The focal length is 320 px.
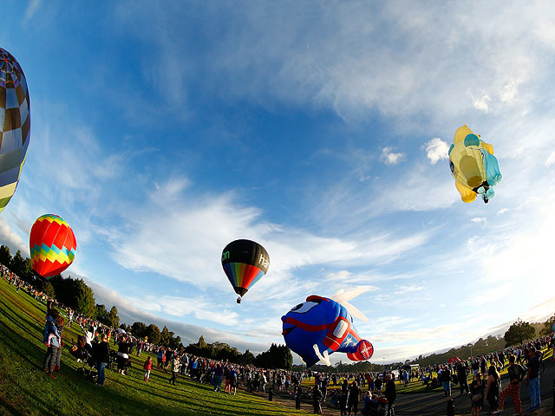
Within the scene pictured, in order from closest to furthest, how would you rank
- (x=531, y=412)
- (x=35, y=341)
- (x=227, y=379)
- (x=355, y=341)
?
(x=531, y=412)
(x=35, y=341)
(x=227, y=379)
(x=355, y=341)

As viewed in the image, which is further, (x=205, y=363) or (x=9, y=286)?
(x=9, y=286)

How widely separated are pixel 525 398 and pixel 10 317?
967 inches

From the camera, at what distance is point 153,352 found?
48812mm

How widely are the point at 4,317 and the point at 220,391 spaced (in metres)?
14.3

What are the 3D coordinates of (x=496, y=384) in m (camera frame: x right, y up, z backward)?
(7.49, -6.04, -10.88)

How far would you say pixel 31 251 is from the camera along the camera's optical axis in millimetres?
24656

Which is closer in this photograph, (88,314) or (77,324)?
(77,324)

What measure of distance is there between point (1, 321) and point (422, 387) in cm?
3406

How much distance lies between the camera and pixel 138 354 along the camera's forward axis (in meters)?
31.9

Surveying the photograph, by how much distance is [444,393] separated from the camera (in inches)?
865

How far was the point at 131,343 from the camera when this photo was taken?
28312 millimetres

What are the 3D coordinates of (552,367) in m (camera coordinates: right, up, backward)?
(18.96, -11.02, -21.89)

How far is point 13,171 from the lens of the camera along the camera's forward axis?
44.7ft

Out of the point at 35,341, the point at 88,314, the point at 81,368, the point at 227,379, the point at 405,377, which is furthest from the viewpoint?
the point at 88,314

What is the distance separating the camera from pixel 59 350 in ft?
33.6

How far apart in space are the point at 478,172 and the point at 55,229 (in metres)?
29.0

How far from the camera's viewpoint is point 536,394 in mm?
10312

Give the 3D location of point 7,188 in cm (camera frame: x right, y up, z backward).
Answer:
(-1155, 83, -1359)

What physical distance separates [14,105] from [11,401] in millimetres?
12186

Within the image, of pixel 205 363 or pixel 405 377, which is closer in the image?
pixel 205 363

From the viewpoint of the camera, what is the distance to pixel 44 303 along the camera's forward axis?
43.2m

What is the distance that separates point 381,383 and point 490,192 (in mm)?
30212
